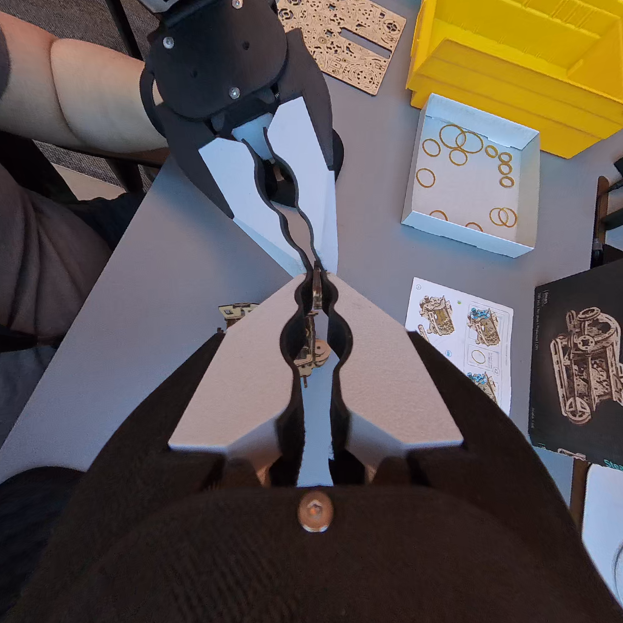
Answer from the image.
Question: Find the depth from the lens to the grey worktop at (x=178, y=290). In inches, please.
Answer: 13 inches

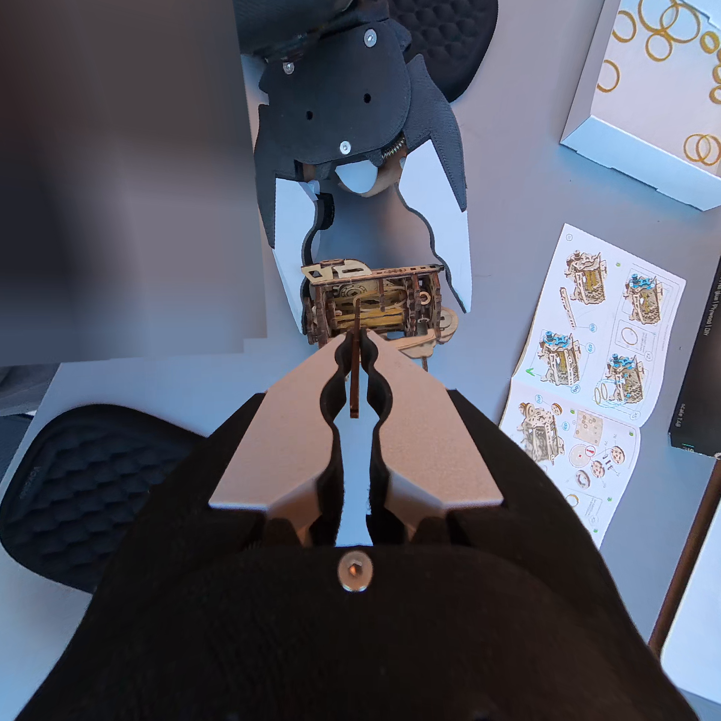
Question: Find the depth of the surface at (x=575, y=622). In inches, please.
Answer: 2 inches

